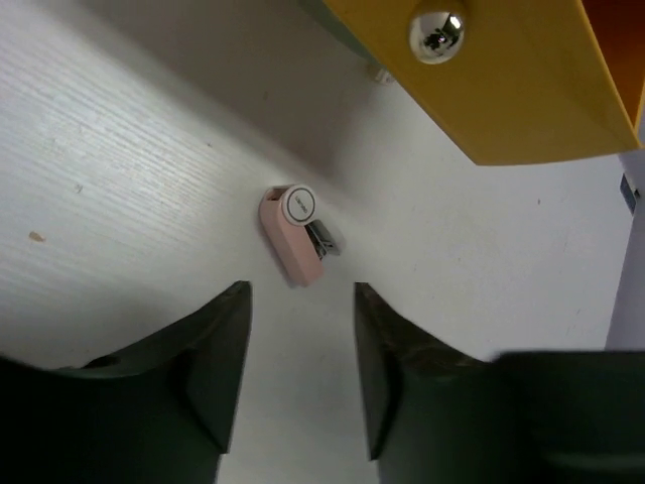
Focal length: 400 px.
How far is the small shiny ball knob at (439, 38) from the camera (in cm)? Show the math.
True span ~ 1.9 cm
Edges: (409, 38), (463, 38)
Span in the image = 463 - 409 = 54 px
Depth = focal length * true span / span in the image = 400 * 1.9 / 54 = 14.1 cm
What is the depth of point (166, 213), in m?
0.223
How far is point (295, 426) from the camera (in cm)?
28.9
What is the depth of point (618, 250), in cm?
71.9
